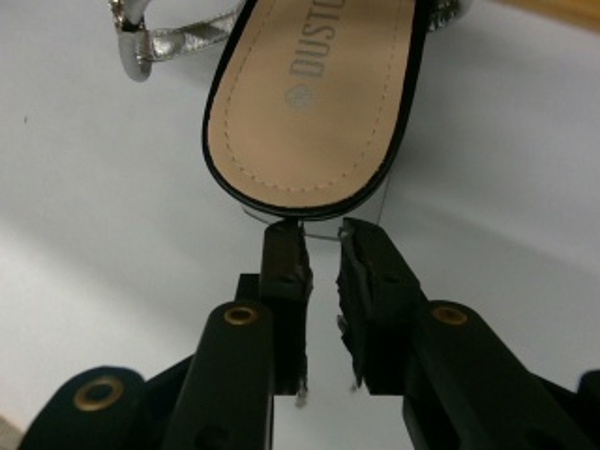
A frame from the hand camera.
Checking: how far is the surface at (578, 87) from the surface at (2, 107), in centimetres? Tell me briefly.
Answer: My estimate is 25.2 cm.
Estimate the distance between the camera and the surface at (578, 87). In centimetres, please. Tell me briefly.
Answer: The camera is 15.4 cm from the surface at (578, 87).
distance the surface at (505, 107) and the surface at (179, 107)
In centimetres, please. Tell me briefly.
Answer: I'd say 13.3 cm.
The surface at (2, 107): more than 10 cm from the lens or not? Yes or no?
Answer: yes
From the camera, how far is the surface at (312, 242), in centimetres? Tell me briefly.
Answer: 16.2 cm.
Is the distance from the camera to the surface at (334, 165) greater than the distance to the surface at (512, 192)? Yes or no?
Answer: no
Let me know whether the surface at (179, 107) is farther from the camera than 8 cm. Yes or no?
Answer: yes
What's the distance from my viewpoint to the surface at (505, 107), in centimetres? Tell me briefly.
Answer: It's roughly 15.7 cm from the lens.
